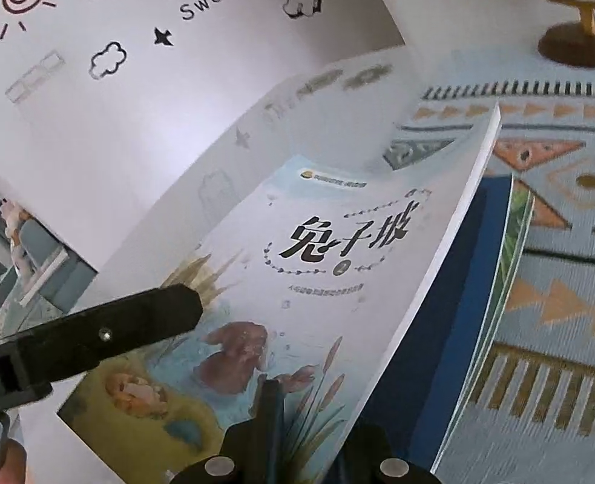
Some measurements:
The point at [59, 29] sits 1065mm from the camera.
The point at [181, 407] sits 157mm from the camera.
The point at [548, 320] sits 143mm from the camera.
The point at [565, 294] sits 146mm from the camera.
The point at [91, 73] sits 1197mm from the camera.
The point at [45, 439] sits 296mm from the camera.
